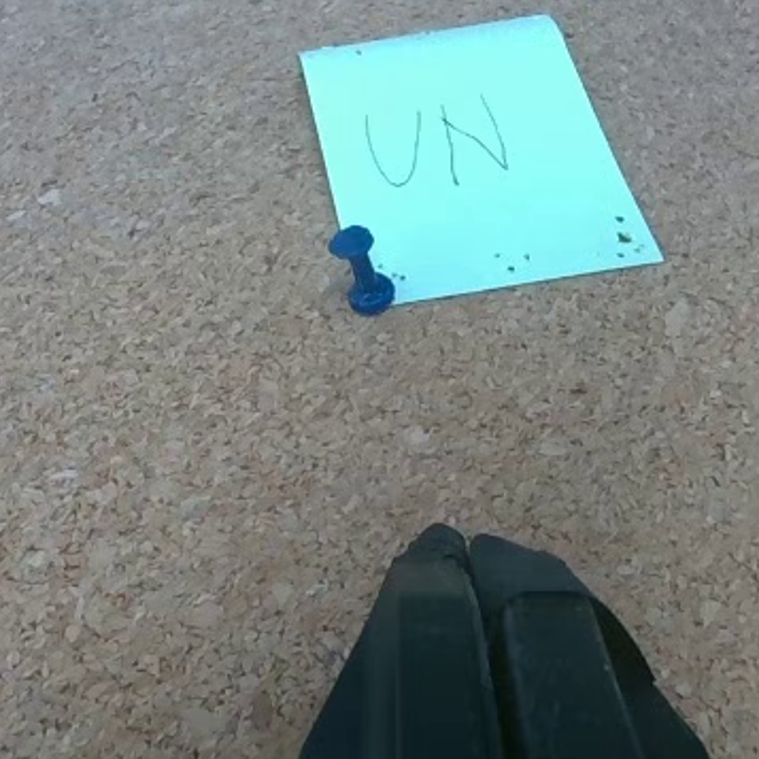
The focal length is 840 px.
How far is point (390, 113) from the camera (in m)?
0.161
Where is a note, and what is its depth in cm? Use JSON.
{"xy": [470, 158], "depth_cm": 15.3}
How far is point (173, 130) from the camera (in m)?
0.160
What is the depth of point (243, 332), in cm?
13.1
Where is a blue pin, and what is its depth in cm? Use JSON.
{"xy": [360, 275], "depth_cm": 12.9}
